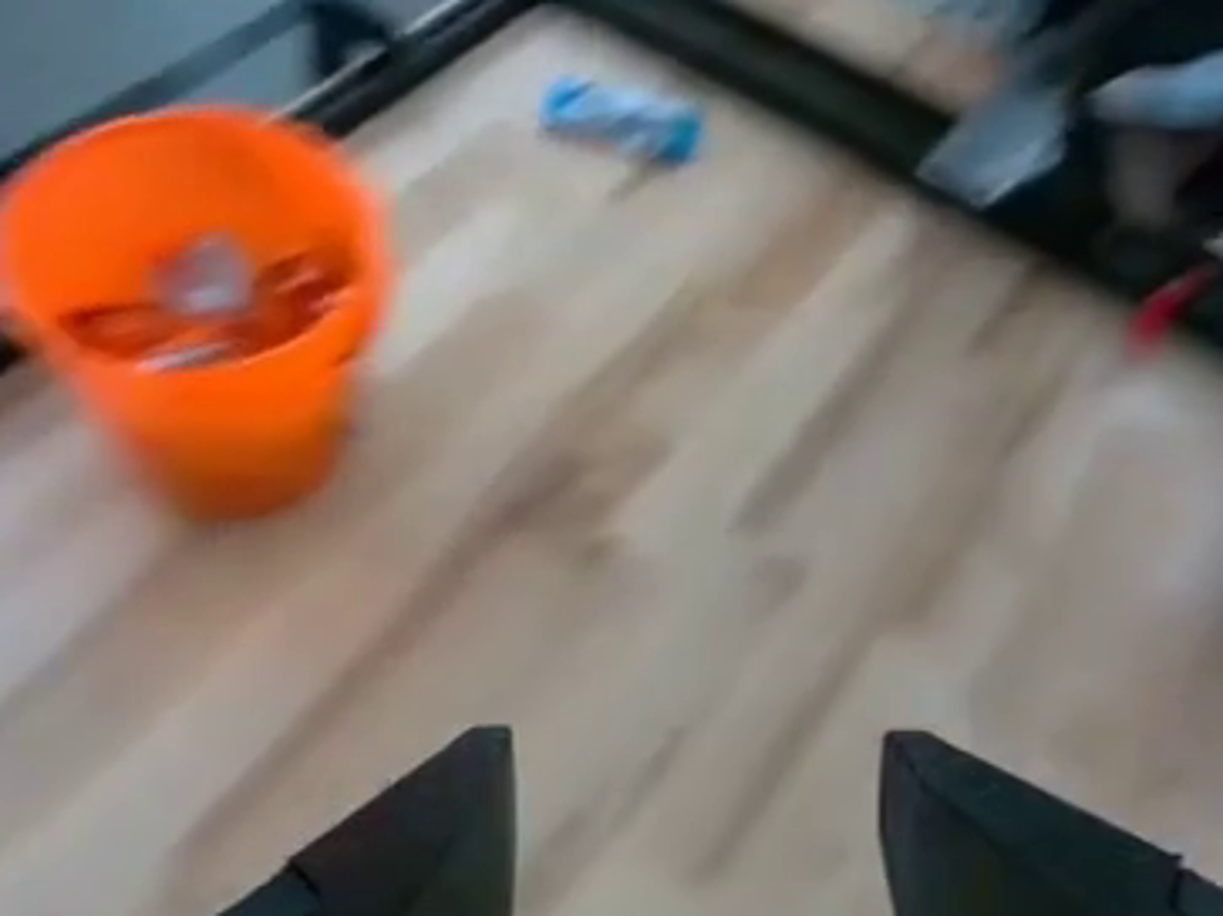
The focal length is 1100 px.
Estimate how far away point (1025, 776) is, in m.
0.473
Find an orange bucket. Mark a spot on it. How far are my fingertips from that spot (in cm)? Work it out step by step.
Where the fingertips would meet: pixel (703, 776), depth ≈ 11.0 cm
Orange bucket: pixel (170, 176), depth ≈ 46.5 cm
Ahead = object depth - fingertip depth = 46.5 - 11.0 = 35.5 cm
Right of the fingertips ≈ -19.5 cm
Down from the fingertips ≈ -19.5 cm
Distance = √(ahead² + right² + down²) = √(35.5² + (-19.5)² + (-19.5)²) = 45.0 cm
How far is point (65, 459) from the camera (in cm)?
49.5
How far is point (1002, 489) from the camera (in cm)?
55.3
